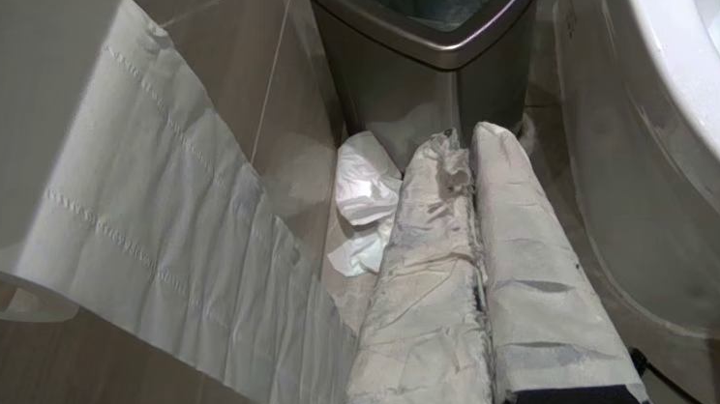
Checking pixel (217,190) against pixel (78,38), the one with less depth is pixel (78,38).
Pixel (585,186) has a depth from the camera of 811 millimeters.
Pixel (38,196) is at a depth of 181 millimeters.
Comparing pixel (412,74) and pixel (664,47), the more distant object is pixel (412,74).
